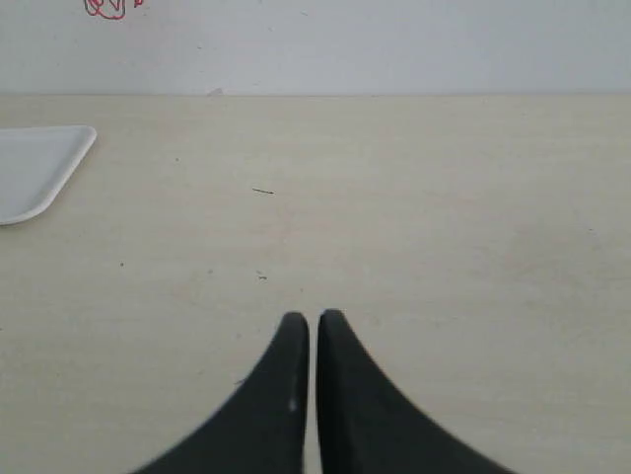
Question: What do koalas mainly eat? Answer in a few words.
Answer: Eucalyptus leaves

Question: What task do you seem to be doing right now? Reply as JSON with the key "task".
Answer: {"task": "unclear; the gripper is over the table, but no particular task is evident"}

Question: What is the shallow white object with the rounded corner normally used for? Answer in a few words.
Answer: Holding or carrying things

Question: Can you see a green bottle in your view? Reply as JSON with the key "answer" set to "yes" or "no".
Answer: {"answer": "no"}

Question: Distance of the tray @ [39, 168] from the lens?
Answer: 51.6 cm

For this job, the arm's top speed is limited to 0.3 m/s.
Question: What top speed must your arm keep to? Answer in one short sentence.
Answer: My arm's top speed is 0.3 m/s.

